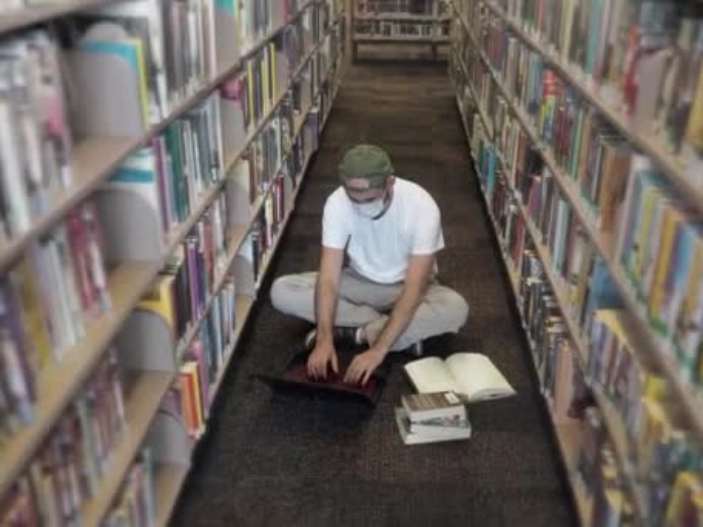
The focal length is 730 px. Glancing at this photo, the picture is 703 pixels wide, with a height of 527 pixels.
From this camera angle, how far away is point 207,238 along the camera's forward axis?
220 centimetres

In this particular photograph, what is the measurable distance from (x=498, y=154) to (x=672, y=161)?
2296mm

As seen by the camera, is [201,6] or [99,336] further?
[201,6]

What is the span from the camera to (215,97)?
2.22 m

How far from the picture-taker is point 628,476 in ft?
5.01

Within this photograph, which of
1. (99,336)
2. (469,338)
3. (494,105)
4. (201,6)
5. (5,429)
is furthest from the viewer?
(494,105)

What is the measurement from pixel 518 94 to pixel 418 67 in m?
5.42

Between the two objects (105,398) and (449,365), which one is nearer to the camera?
(105,398)

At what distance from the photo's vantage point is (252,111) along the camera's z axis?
108 inches

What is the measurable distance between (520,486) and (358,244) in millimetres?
1014

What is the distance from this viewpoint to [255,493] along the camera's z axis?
2058mm

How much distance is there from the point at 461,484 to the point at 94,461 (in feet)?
3.47

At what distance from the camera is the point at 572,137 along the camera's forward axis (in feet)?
7.04

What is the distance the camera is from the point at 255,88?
9.21ft

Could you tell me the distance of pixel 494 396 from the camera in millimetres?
2473

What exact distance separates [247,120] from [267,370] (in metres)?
0.91

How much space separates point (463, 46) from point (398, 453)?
4442 millimetres

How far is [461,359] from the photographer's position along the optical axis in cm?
259

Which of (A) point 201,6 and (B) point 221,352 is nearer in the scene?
(A) point 201,6

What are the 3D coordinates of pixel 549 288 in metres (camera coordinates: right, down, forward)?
(0.66, 0.09, 2.43)

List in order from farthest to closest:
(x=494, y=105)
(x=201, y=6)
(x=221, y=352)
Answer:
(x=494, y=105)
(x=221, y=352)
(x=201, y=6)

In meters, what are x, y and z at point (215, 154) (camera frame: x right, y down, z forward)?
(-0.41, -0.33, 2.23)

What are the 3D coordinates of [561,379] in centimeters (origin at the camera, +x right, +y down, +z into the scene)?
(61, 34, 211)
